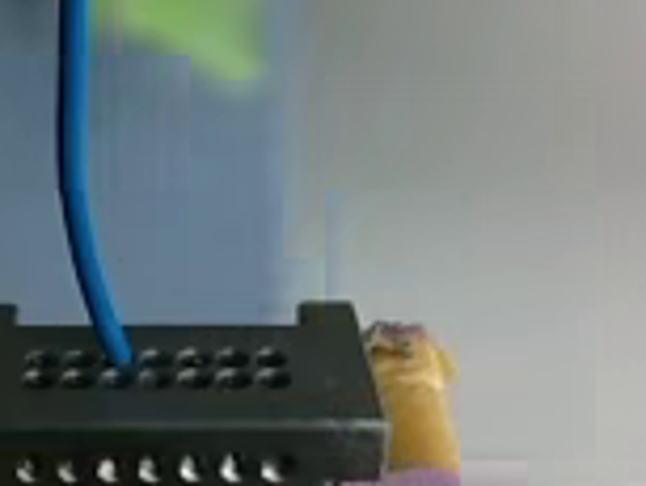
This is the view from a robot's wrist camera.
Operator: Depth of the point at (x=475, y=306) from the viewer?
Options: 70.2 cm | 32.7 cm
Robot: 70.2 cm
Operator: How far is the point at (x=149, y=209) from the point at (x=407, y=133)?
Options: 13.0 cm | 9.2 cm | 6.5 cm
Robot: 13.0 cm
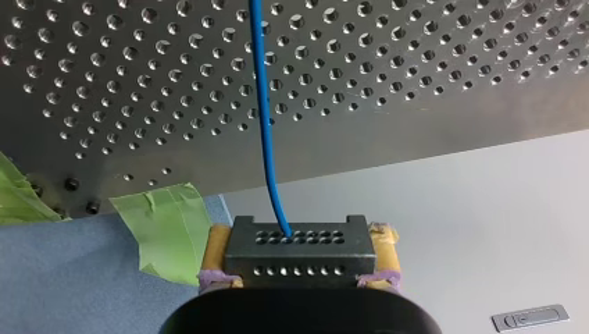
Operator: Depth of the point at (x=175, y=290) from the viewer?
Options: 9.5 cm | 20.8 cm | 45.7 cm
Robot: 45.7 cm
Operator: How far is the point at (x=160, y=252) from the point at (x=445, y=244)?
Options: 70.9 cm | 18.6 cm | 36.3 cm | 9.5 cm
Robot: 36.3 cm
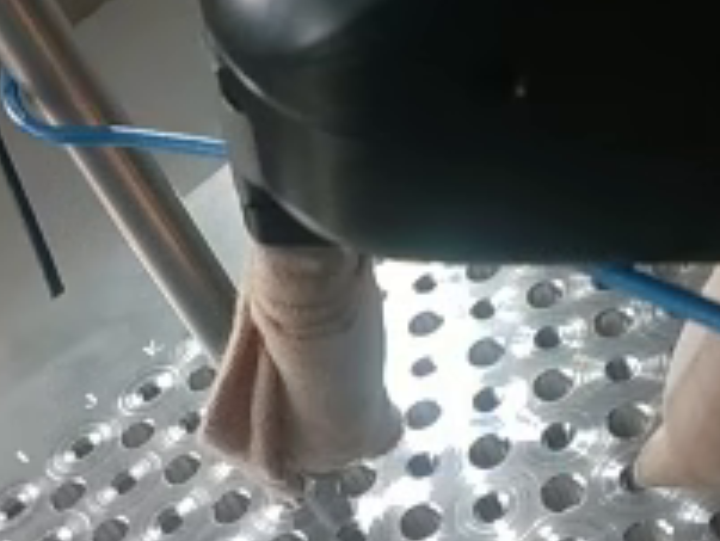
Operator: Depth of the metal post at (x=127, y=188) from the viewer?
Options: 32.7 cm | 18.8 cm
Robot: 18.8 cm
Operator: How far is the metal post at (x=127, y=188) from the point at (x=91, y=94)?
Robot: 1.7 cm
